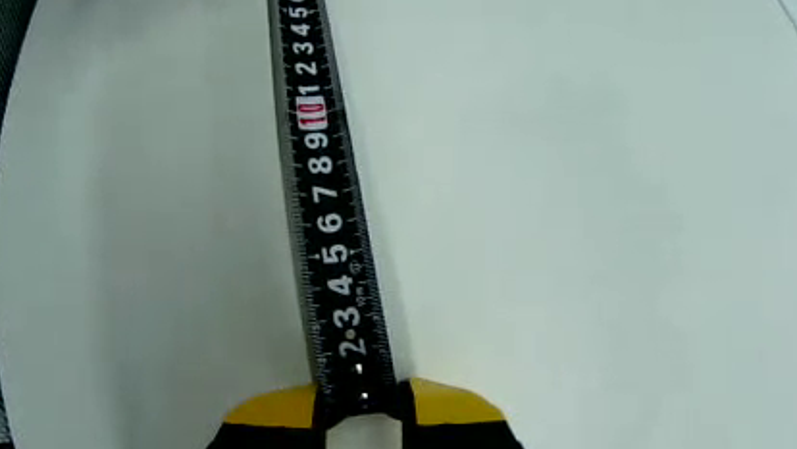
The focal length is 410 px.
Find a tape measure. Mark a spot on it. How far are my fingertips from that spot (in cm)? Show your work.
Where the fingertips would meet: pixel (381, 378), depth: about 12.5 cm
Tape measure: pixel (343, 307), depth: about 11.6 cm
Forward = object depth - fingertip depth = 11.6 - 12.5 = -0.9 cm
Right of the fingertips: about -1.1 cm
Down from the fingertips: about -2.8 cm
Distance = sqrt(forward^2 + right^2 + down^2) = sqrt((-0.9)^2 + (-1.1)^2 + (-2.8)^2) = 3.1 cm
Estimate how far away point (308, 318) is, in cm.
11.8
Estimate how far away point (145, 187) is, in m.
0.149
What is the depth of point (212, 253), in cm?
14.1
